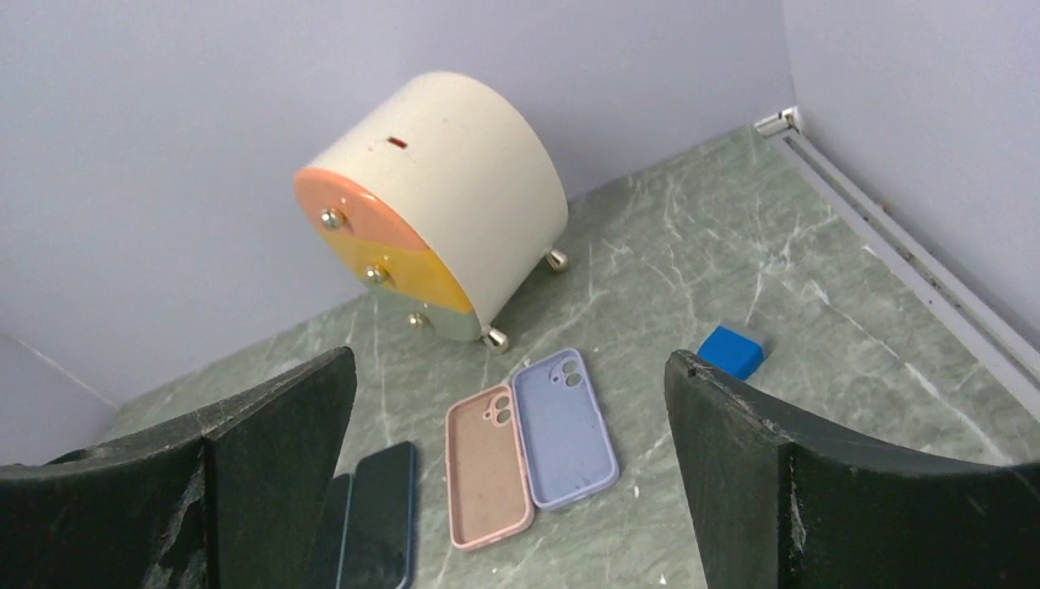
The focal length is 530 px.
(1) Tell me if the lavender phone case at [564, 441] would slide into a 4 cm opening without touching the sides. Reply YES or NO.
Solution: NO.
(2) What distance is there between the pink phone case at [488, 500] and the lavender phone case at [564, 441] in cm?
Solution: The distance is about 8.4 cm.
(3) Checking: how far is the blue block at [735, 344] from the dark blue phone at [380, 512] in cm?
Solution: Straight line: 35.6 cm.
